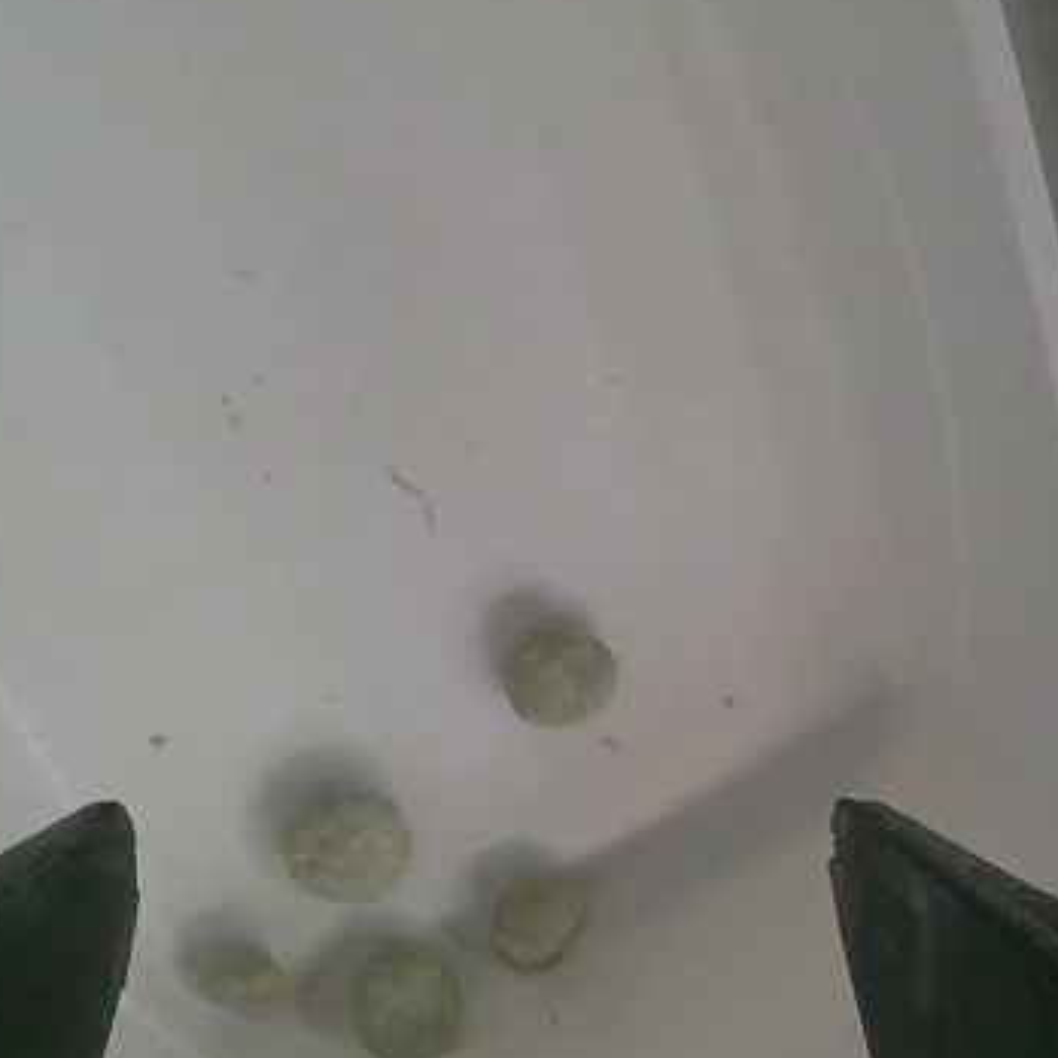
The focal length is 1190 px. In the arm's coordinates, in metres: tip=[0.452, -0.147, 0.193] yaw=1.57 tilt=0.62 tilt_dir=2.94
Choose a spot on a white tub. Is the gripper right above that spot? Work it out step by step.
White tub: at (329, 305)
Spot straight below the gripper: (400, 583)
Gap right in the picture ≈ -0.016 m
Gap up in the picture ≈ 0.071 m
Picture right, in the arm's axes = (cos(yaw), sin(yaw)) = (cos(1.57), sin(1.57)) = (0.001, 1.000)
Picture up, in the arm's axes = (-sin(yaw), cos(yaw)) = (-1.000, 0.001)
Move = gap right * picture right + gap up * picture up = -0.016 * (0.001, 1.000) + 0.071 * (-1.000, 0.001) = (-0.071, -0.016) m
Target = tip + move = (0.452, -0.147) + (-0.071, -0.016) = (0.381, -0.163) m
Distance to move = sqrt((-0.071)^2 + (-0.016)^2) = 0.073 m
Lined up (within 0.02 m)? 0.073 >= 0.02, so no
